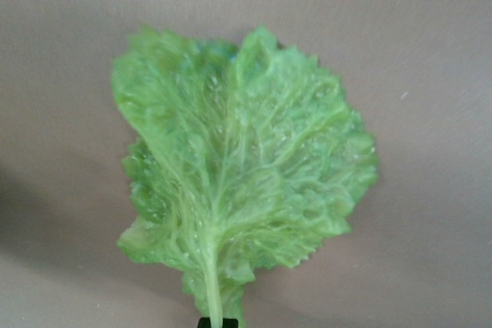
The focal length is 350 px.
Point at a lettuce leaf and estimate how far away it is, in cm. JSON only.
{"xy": [251, 162], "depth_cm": 14.3}
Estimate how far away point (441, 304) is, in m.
0.168
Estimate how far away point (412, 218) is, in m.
0.155
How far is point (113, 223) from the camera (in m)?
0.179
